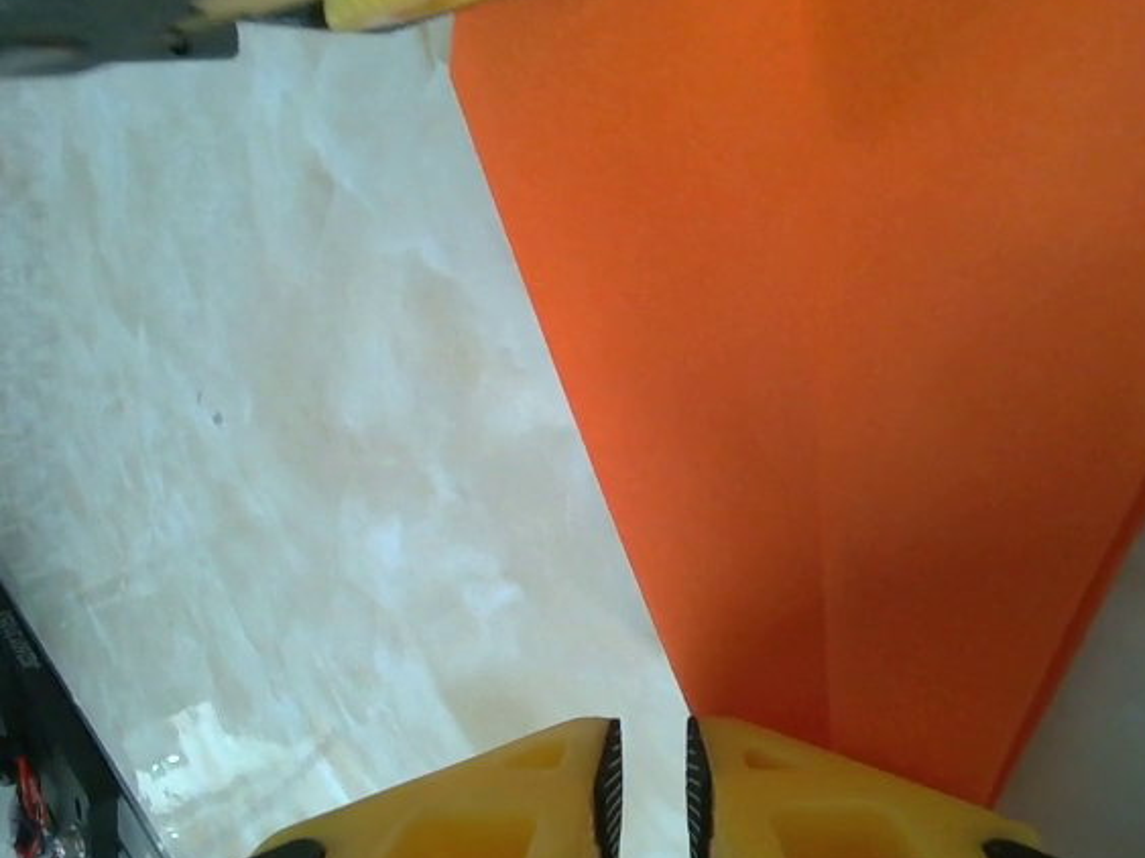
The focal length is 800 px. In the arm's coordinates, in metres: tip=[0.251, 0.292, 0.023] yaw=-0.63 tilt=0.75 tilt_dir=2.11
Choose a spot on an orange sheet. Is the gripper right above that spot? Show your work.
Orange sheet: pixel (883, 236)
Spot straight below the gripper: (718, 716)
Error right in the image ≈ 0.020 m
Error up in the image ≈ 0.058 m
Image right, in the arm's axes = (cos(yaw), sin(yaw)) = (cos(-0.63), sin(-0.63)) = (0.808, -0.589)
Image up, in the arm's axes = (-sin(yaw), cos(yaw)) = (0.589, 0.808)
Move = error right × image right + error up × image up = 0.020 × (0.808, -0.589) + 0.058 × (0.589, 0.808) = (0.050, 0.035) m
Target = tip + move = (0.251, 0.292) + (0.050, 0.035) = (0.301, 0.327) m
Length of the move = √(0.050² + 0.035²) = 0.061 m
Lined up (within 0.02 m)? 0.061 ≥ 0.02, so no
